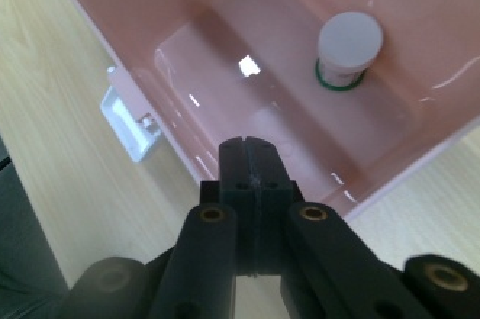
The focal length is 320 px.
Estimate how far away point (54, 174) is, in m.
0.307
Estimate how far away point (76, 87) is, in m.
0.321
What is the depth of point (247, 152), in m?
0.111
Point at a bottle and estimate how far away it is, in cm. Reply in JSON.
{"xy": [347, 48], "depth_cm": 20.9}
